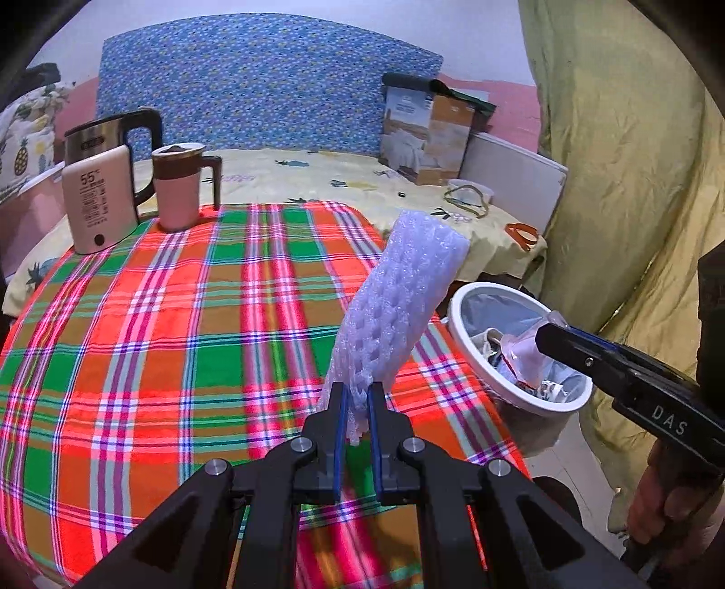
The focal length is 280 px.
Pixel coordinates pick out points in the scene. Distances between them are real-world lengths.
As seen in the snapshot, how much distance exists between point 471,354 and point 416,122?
4.254 ft

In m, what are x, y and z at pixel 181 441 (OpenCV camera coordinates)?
(-0.127, 0.088, 0.155)

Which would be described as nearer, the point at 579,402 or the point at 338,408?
the point at 338,408

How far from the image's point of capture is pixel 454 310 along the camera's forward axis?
1.097 ft

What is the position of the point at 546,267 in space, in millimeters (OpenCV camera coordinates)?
(821, -221, 1016)

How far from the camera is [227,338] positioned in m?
0.237

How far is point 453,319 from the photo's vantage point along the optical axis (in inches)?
12.65

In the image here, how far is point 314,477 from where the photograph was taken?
0.220 ft

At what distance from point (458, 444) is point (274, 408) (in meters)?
0.149

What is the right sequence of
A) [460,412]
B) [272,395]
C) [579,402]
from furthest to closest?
1. [579,402]
2. [460,412]
3. [272,395]

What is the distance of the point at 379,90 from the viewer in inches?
46.88

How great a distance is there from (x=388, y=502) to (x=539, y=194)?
1345 mm

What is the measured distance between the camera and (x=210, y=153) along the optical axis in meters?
1.056

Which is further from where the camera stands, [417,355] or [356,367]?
[417,355]

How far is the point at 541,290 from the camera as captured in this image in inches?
40.50

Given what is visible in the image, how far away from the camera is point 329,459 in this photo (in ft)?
0.244

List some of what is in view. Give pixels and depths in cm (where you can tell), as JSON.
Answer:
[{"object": "white foam net sleeve", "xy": [398, 308]}, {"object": "yellow-green curtain", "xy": [625, 158]}, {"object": "steel kettle", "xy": [113, 131]}, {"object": "pink-white appliance", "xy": [97, 199]}, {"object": "bin", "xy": [457, 308], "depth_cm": 33.9}, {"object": "pink mug", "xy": [179, 185], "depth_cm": 32.3}]

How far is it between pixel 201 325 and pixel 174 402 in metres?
0.087
